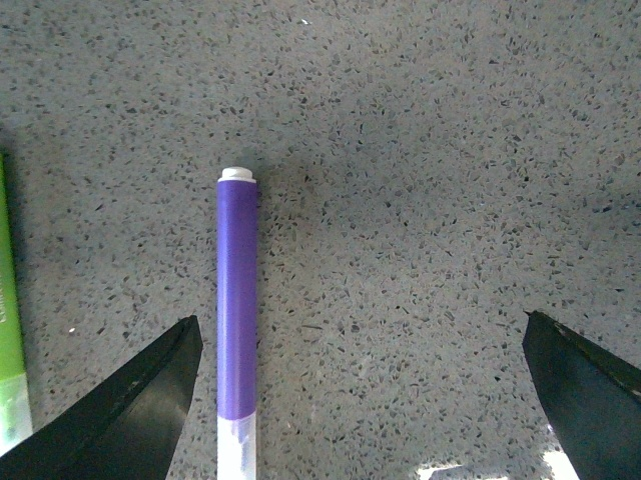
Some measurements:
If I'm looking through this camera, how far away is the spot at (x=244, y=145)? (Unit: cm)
16.3 centimetres
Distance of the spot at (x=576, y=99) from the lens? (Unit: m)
0.159 metres
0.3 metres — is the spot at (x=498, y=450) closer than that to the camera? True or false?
true
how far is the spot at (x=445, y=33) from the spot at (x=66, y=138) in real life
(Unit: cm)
16.2 centimetres
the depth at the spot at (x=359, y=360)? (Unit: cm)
16.1 centimetres
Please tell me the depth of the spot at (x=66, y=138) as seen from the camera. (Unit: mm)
166 millimetres
